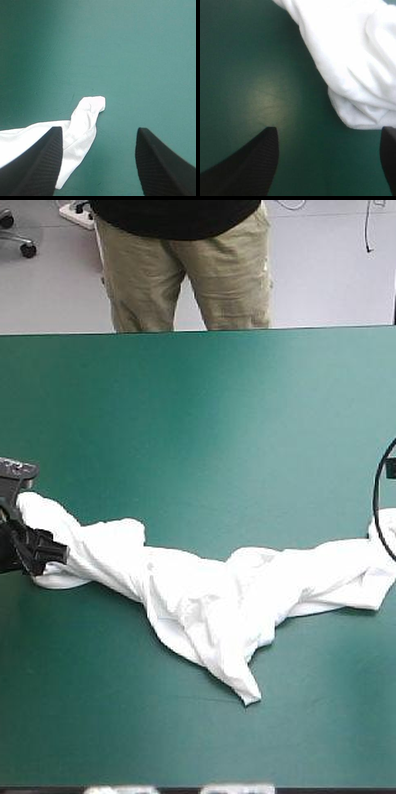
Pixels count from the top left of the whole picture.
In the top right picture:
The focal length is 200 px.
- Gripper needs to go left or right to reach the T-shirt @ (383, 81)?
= right
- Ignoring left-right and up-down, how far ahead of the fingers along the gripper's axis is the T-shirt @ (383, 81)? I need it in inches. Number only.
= 0.9
